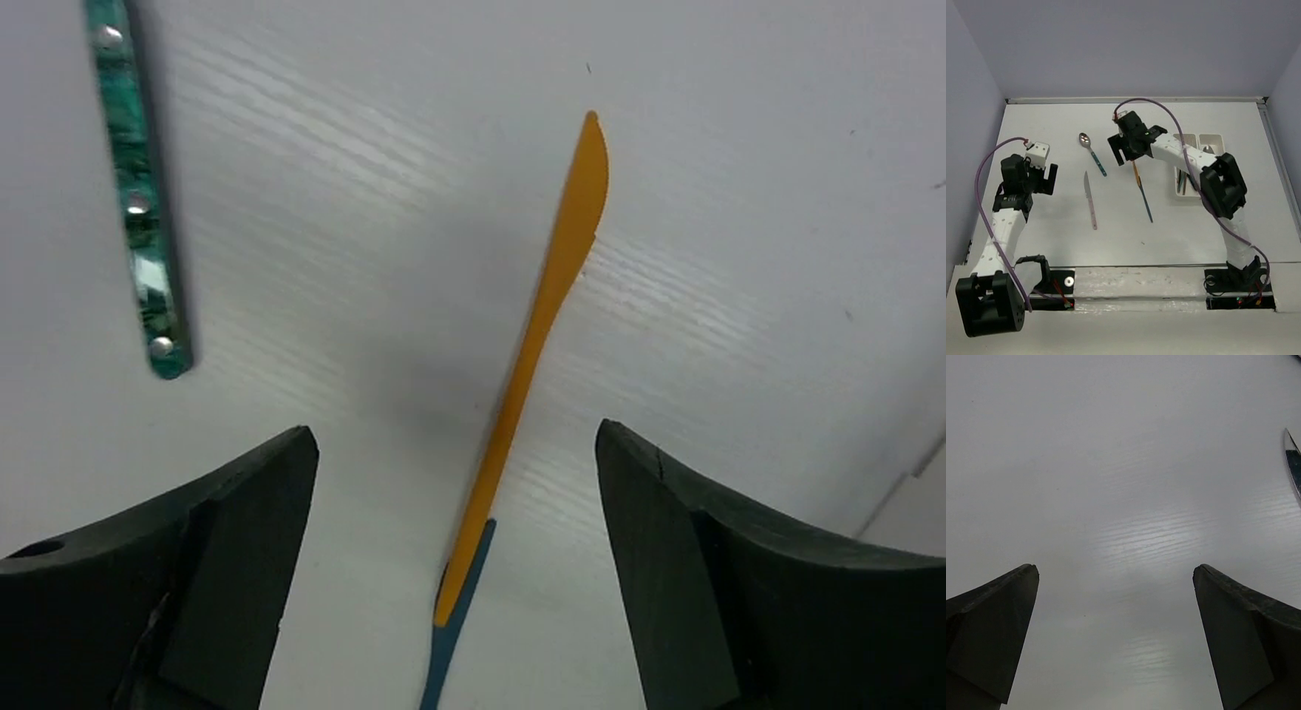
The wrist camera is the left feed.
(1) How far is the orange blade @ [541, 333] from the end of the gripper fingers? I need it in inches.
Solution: 2.7in.
